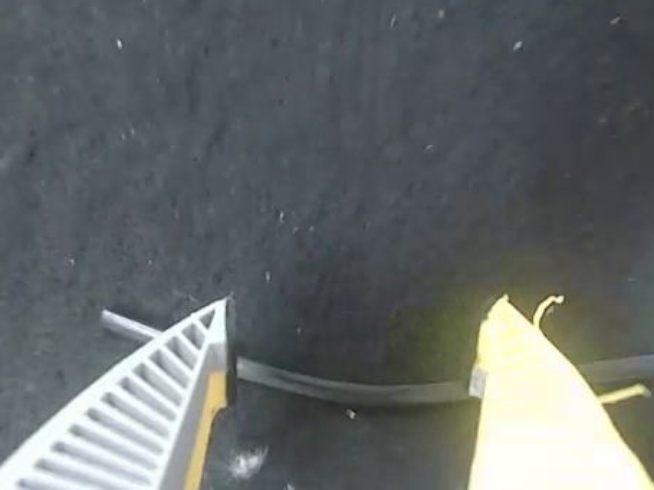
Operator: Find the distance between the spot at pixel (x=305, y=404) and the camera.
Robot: 14.8 centimetres.
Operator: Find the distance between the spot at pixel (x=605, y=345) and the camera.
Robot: 15.5 centimetres.
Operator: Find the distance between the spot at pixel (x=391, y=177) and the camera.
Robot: 15.3 centimetres.
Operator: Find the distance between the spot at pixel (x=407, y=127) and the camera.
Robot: 15.3 centimetres.
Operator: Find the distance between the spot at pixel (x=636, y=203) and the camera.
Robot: 15.7 centimetres.
